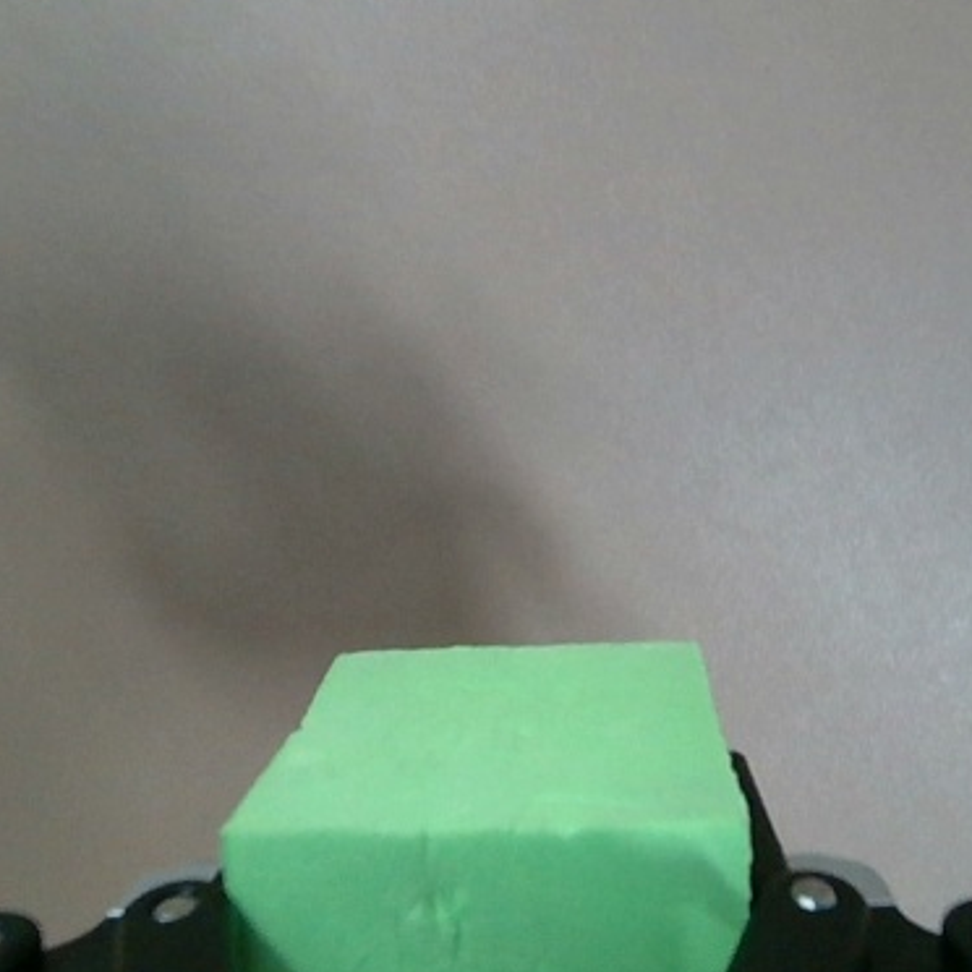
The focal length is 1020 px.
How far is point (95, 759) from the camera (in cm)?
26.7
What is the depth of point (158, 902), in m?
0.113
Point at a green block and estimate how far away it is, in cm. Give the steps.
Position in the image: (492, 845)
Endpoints: (223, 845), (748, 845)
Span in pixels = 748 - 223 = 525 px
Real span ≈ 5.7 cm
Depth = focal length * real span / span in pixels = 1020 * 5.7 / 525 = 11.1 cm
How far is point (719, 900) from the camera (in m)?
0.107
